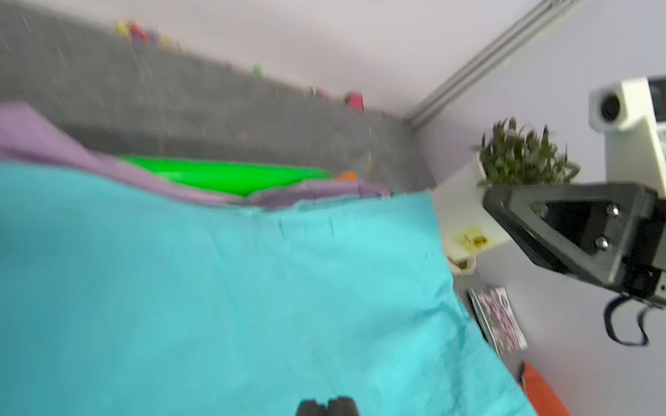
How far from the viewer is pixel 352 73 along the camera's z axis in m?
0.705

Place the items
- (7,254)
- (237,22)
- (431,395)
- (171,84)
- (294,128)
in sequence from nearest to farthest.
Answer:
1. (7,254)
2. (431,395)
3. (171,84)
4. (237,22)
5. (294,128)

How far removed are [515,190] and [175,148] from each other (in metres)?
0.327

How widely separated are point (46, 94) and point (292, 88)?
14.25 inches

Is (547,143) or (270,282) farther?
(547,143)

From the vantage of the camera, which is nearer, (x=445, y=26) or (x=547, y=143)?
(x=547, y=143)

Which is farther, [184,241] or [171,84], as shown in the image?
[171,84]

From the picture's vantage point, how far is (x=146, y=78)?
0.411 meters

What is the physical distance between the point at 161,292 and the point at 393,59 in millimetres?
641

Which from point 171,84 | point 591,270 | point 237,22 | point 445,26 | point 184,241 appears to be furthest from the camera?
point 445,26

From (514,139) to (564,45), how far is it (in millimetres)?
250

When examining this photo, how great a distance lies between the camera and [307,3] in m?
0.526

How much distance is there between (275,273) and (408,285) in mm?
127

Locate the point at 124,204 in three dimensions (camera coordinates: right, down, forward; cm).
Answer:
(-10.9, -0.2, 18.9)

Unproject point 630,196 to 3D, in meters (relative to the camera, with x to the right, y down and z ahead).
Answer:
(0.177, -0.007, 0.234)

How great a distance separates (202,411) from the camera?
0.568ft

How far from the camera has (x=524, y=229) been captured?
0.244m

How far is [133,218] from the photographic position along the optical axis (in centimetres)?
19.1

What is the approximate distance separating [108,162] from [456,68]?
776 millimetres

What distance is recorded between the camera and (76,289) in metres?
0.155

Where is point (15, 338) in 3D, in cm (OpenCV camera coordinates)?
(-11.7, 4.5, 13.2)

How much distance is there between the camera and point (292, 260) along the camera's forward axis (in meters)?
0.269

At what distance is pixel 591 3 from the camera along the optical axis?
2.318 feet
